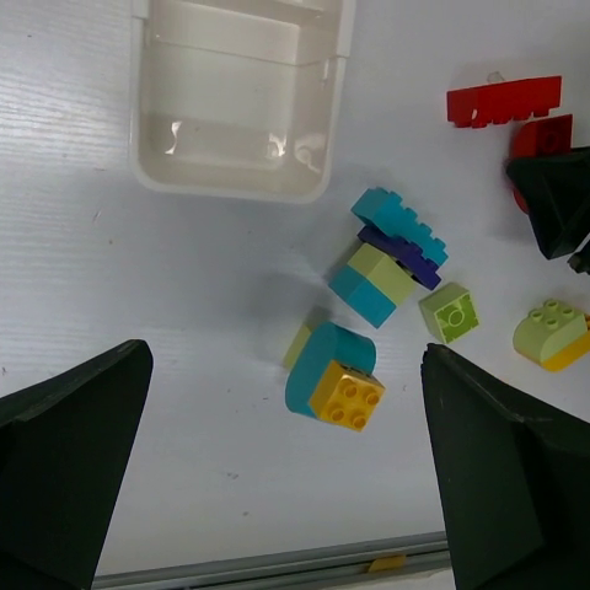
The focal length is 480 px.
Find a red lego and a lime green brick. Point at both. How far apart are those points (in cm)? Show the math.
Red lego: pixel (500, 103), depth ≈ 29.6 cm
Lime green brick: pixel (449, 312), depth ≈ 35.0 cm
Difference across the image ≈ 13.1 cm
Depth difference = 35.0 − 29.6 = 5.4 cm
Distance = √(difference across the image² + depth difference²) = √(13.1² + 5.4²) = 14.2 cm
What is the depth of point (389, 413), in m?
0.391
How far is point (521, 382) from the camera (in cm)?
42.5
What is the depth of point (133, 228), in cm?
28.6
